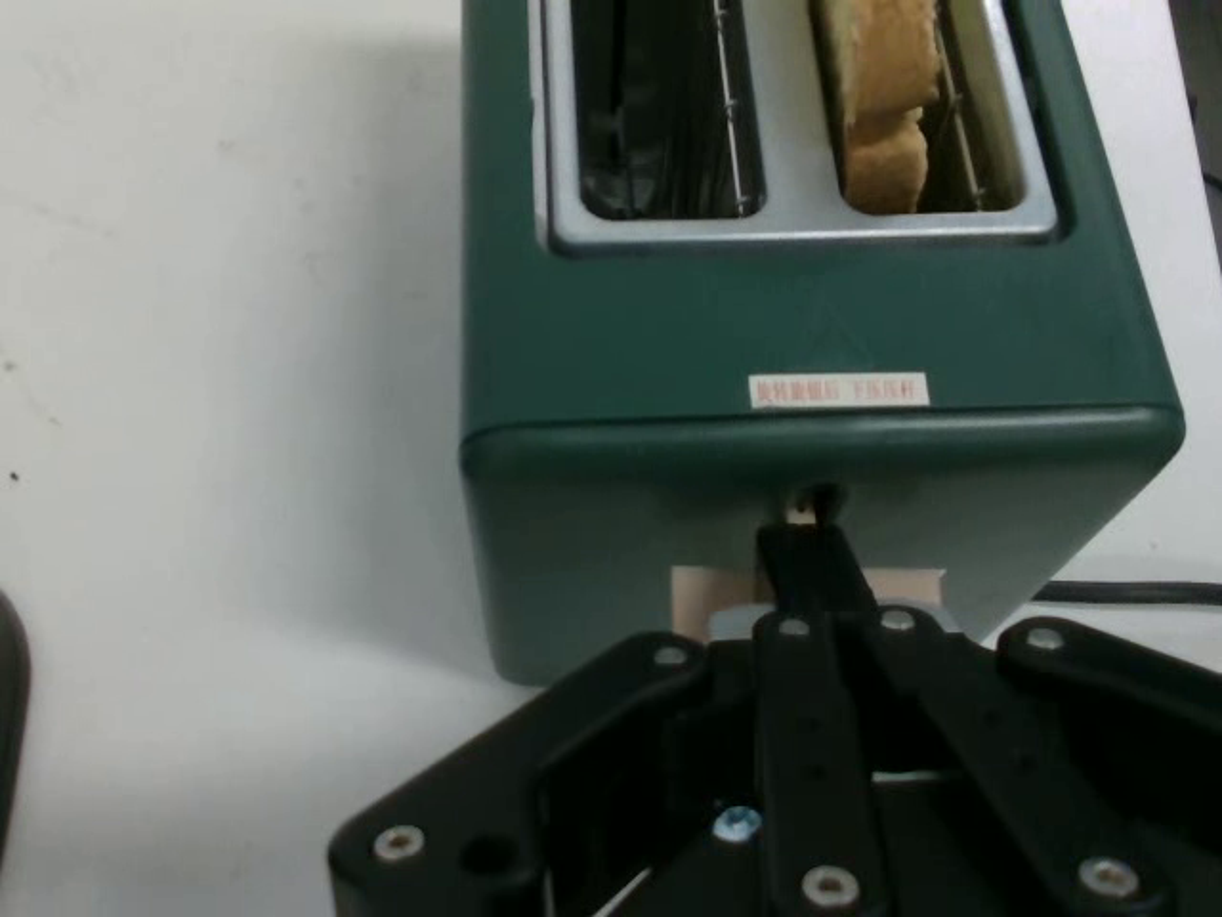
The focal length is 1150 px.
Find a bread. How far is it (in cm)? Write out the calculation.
Position in the image: (884, 148)
Endpoints: (844, 163), (927, 163)
Span in pixels = 927 − 844 = 83 px
Physical span ≈ 1.5 cm
Depth = focal length × physical span / span in pixels = 1150 × 1.5 / 83 = 20.8 cm
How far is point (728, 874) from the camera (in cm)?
10.6
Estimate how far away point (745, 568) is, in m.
0.236
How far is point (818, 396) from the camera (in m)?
0.194
